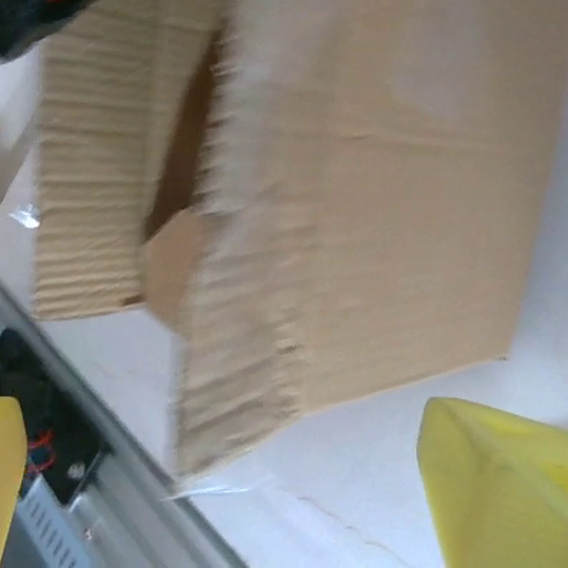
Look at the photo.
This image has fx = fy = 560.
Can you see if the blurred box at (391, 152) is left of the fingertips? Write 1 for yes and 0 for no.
0
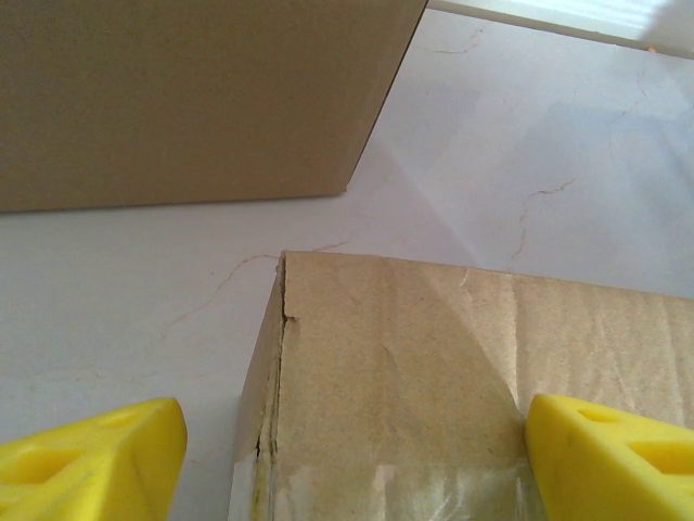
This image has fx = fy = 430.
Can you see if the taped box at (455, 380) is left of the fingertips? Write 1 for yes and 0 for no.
0
